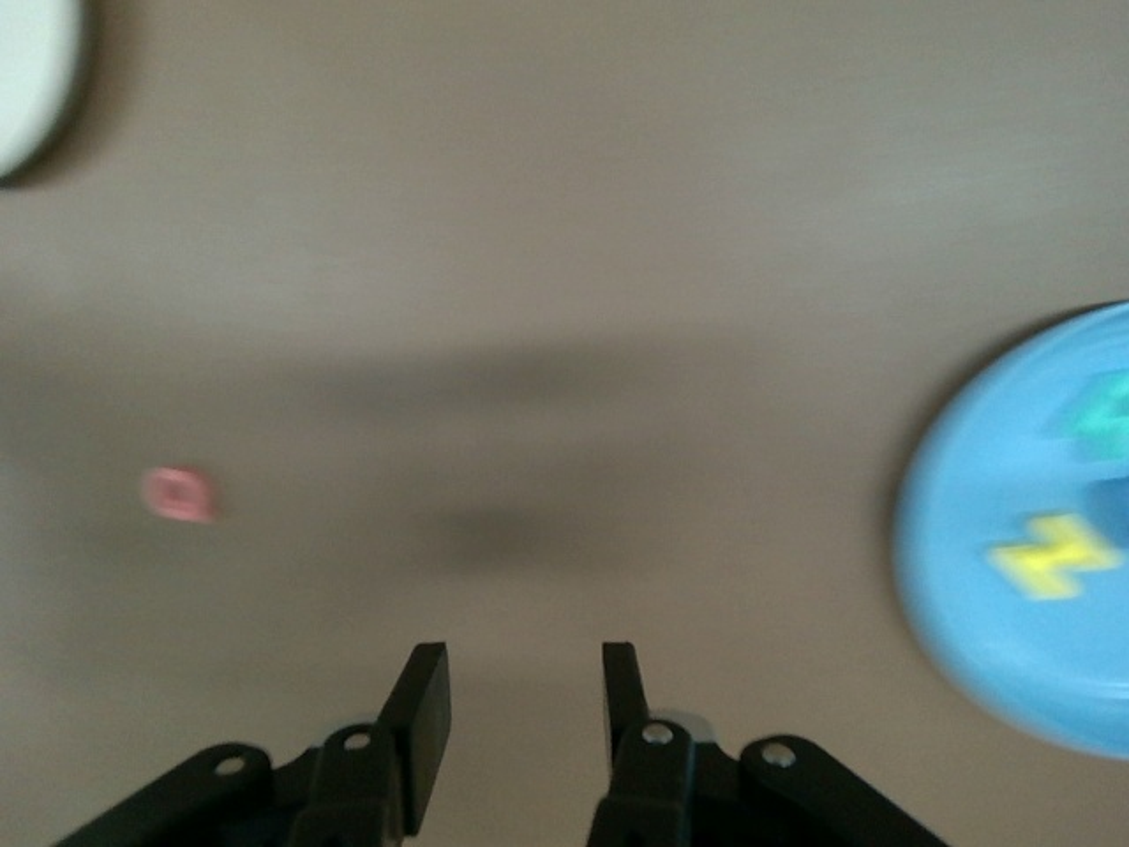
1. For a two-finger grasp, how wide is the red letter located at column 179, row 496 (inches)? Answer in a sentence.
Side to side, the width of the red letter located at column 179, row 496 is about 1.3 inches.
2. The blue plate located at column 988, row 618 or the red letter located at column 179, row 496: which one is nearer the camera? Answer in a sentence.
The nearer to the camera, of the blue plate located at column 988, row 618 and the red letter located at column 179, row 496, is the blue plate.
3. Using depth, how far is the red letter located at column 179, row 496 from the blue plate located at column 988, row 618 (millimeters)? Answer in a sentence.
The Euclidean distance from the red letter located at column 179, row 496 to the blue plate located at column 988, row 618 measures 433 millimeters.
